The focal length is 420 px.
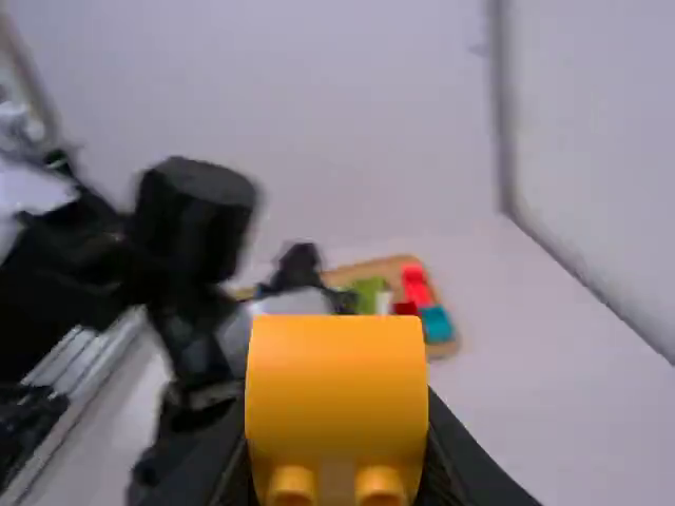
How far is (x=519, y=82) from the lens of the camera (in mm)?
711

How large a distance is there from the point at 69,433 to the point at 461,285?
567 mm

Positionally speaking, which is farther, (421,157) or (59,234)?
(421,157)

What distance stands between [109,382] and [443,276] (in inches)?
20.66

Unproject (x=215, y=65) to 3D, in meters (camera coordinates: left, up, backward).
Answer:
(0.211, 0.328, -0.703)

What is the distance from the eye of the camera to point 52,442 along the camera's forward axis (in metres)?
0.460

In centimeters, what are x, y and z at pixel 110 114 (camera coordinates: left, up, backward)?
(41.2, 25.9, -73.8)

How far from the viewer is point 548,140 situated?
0.682 meters

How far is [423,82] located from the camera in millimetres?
710

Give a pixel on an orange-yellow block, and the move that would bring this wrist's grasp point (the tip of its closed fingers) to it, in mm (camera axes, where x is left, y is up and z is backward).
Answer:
(338, 389), offset (1, 11, 21)

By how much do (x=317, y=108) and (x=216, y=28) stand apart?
207mm

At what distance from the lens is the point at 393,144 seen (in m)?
0.757

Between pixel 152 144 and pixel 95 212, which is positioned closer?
pixel 95 212

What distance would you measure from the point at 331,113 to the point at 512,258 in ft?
1.329

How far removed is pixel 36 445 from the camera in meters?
0.448

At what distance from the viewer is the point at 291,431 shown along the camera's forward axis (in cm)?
7.2

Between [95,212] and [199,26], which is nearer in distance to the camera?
[95,212]

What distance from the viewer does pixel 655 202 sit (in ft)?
1.498
